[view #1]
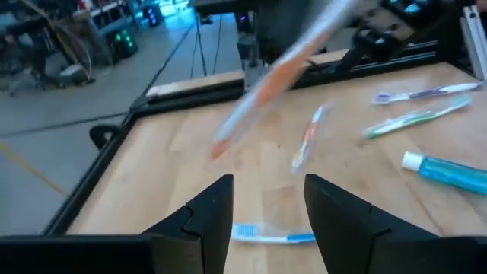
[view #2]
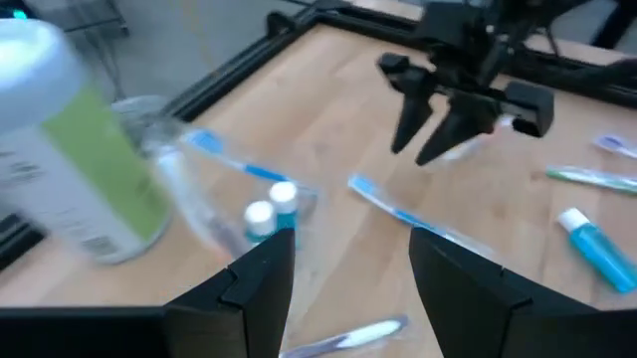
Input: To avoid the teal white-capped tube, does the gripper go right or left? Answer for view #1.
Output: Left
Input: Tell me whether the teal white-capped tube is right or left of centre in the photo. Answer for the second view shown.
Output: Right
